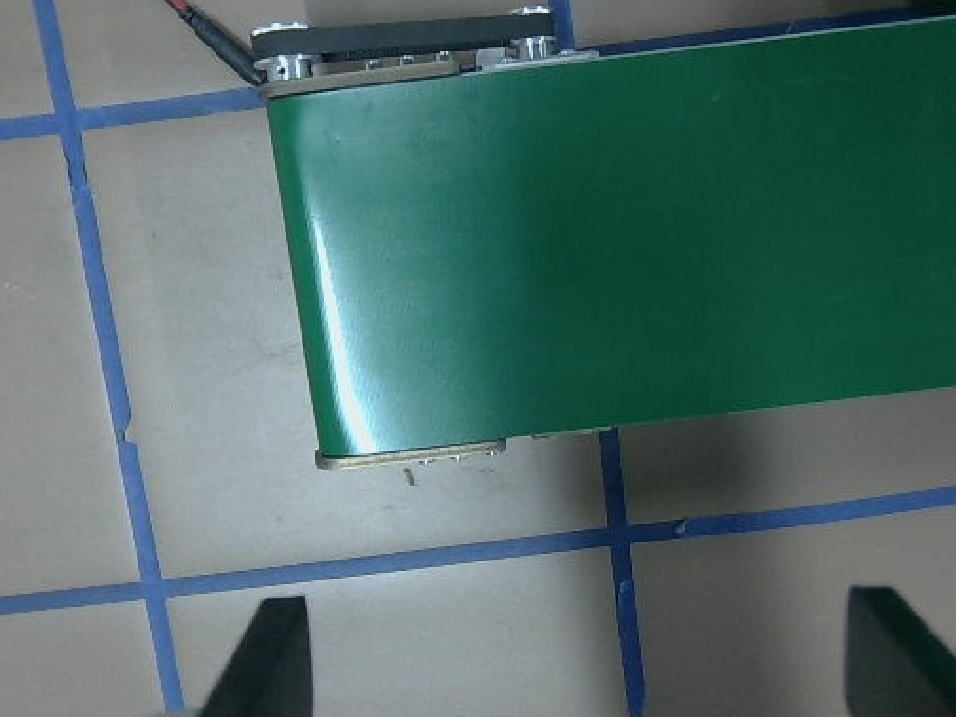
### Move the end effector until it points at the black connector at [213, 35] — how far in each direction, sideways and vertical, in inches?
5.8 inches to the left, 5.9 inches up

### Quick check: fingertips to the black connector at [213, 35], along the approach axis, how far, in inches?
10.4 inches

